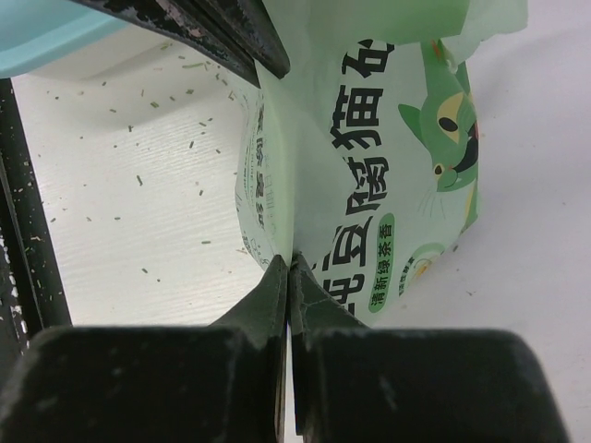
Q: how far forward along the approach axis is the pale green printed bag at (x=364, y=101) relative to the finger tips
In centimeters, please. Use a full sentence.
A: The pale green printed bag at (x=364, y=101) lies ahead of the gripper tips, along the gripper axis, by 5.0 centimeters.
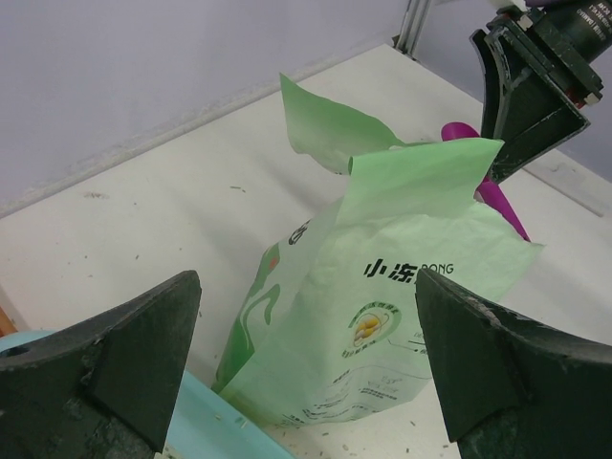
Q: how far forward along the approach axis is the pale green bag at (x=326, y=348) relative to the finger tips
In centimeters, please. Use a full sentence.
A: The pale green bag at (x=326, y=348) lies ahead of the gripper tips, along the gripper axis, by 0.6 centimeters.
